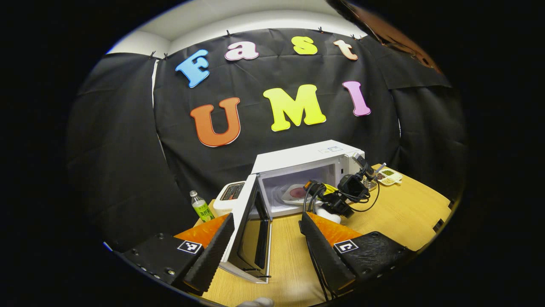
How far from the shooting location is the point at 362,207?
410mm

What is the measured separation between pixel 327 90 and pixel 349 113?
0.22m

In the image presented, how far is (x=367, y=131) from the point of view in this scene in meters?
0.77

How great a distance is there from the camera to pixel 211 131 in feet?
2.28

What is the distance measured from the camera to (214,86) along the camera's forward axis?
25.91 inches

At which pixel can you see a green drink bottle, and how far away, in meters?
(201, 206), 0.431 meters

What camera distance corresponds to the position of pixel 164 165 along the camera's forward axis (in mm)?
616

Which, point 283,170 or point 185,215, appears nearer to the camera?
point 283,170

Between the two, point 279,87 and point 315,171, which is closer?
point 315,171

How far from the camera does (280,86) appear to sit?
70.9 cm

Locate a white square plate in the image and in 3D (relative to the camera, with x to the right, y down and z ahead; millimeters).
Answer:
(294, 192), at (98, 181, 561)

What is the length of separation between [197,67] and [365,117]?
1185mm

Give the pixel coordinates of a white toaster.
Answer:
[229,195]

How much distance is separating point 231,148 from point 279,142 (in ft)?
0.89

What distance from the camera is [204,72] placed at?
62.2 centimetres

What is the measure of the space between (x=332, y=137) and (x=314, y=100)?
0.914ft

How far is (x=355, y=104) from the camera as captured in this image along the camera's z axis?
0.73 metres

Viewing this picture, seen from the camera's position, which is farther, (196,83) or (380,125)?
(380,125)

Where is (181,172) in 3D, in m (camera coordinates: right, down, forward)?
(-0.549, 0.111, 0.700)

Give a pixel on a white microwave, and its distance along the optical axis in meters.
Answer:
[308,160], 0.425 meters

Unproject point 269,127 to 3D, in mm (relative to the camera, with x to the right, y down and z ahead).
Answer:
(-9, -182, 745)
